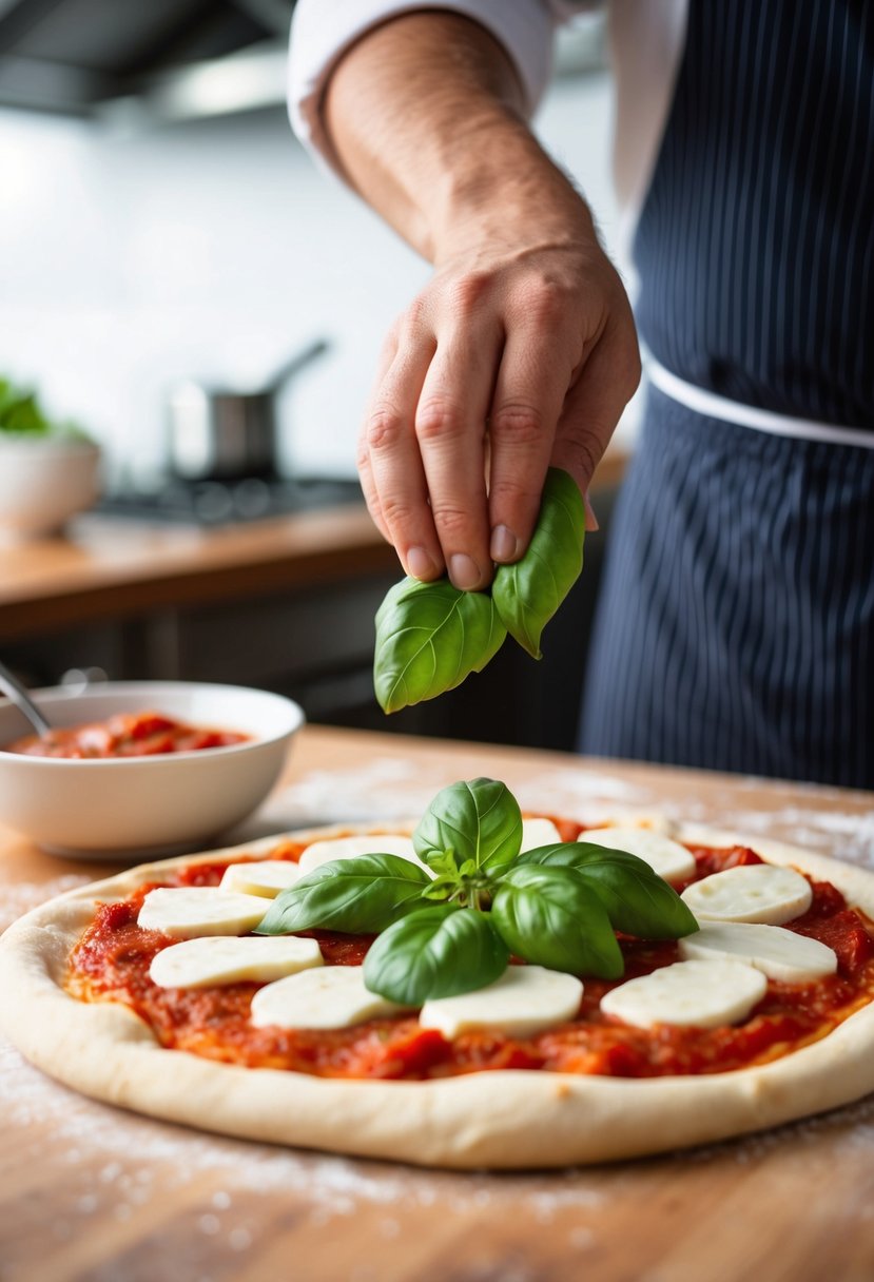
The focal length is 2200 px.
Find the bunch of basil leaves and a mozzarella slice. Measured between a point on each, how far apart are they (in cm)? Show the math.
Bunch of basil leaves: pixel (480, 901), depth: about 74.0 cm
Mozzarella slice: pixel (232, 960), depth: about 72.1 cm
Difference in the image plane: about 8.3 cm
Depth difference = 74.0 - 72.1 = 1.9 cm
Distance = sqrt(difference in the image plane^2 + depth difference^2) = sqrt(8.3^2 + 1.9^2) = 8.5 cm
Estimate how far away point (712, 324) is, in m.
1.052
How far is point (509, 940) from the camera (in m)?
0.702
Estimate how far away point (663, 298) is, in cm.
108.1
